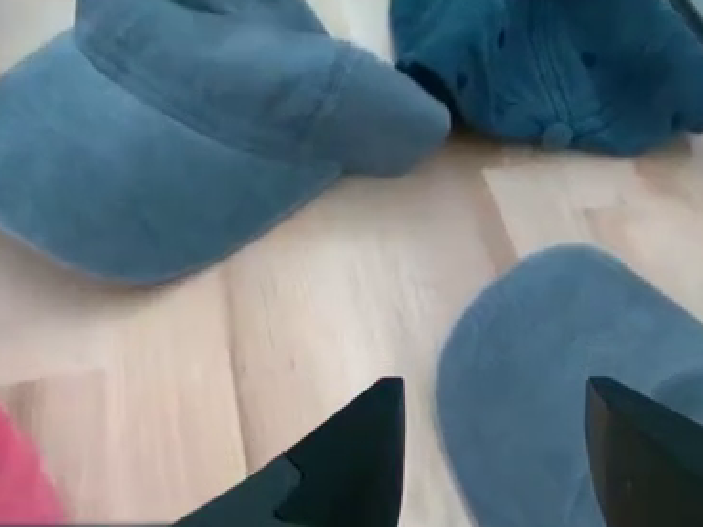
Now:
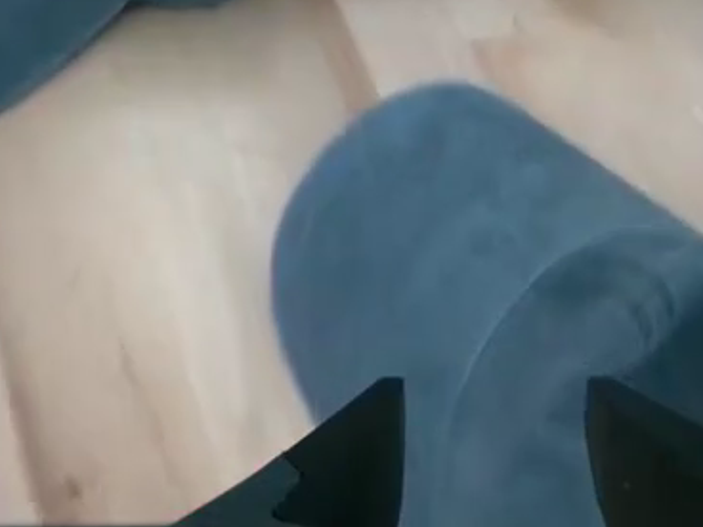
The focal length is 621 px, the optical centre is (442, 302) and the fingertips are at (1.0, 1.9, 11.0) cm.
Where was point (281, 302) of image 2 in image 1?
[445, 400]
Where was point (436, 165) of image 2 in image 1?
[569, 306]
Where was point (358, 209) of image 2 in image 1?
[506, 334]
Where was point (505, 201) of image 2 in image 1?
[618, 335]
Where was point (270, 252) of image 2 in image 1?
[437, 364]
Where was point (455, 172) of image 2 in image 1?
[583, 313]
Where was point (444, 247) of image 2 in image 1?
[573, 367]
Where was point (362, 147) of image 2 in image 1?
[507, 290]
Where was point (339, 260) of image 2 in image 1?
[491, 372]
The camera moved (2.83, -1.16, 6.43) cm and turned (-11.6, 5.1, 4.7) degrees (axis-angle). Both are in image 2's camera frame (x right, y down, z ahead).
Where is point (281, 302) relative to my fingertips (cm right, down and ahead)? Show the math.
In image 1: (445, 400)
Lens distortion: small
Without the rotation = (445, 400) rotated by (11.6, -5.1, -4.7) degrees = (393, 275)
Shift in x = 393 - 281 = 112 px
Pixels from centre = 393 - 442 = -49 px
Depth = (focal length * move right - pixels from centre * move ahead) / shift = (621 * 2.83 - (-49) * 6.43) / 112 = (1757.43 - (-315.07)) / 112 = 2072.5 / 112 = 18.5 cm
Right of the camera = (x - centre x) * depth / focal length = (281 - 442) * 18.5 / 621 = -4.8 cm
Down from the camera = (y - centre y) * depth / focal length = (302 - 302) * 18.5 / 621 = 0.0 cm
From the fingertips = (right, down, depth) - fingertips = (-4.8, 0.0, 18.5) - (1.0, 1.9, 11.0) = (-5.8, -1.9, 7.5) cm
Between the fingers? no
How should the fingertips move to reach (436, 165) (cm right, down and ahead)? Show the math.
In image 1: (569, 306)
Lens distortion: small
Without the rotation = (569, 306) rotated by (11.6, -5.1, -4.7) degrees = (509, 171)
Shift in x = 509 - 436 = 73 px
Pixels from centre = 509 - 442 = 67 px
Depth = (focal length * move right - pixels from centre * move ahead) / shift = (621 * 2.83 - 67 * 6.43) / 73 = (1757.43 - 430.81) / 73 = 1326.62 / 73 = 18.2 cm
Right of the camera = (x - centre x) * depth / focal length = (436 - 442) * 18.2 / 621 = -0.2 cm
Down from the camera = (y - centre y) * depth / focal length = (165 - 302) * 18.2 / 621 = -4.0 cm
From the fingertips = (right, down, depth) - fingertips = (-0.2, -4.0, 18.2) - (1.0, 1.9, 11.0) = (-1.2, -5.9, 7.2) cm
Between the fingers? no
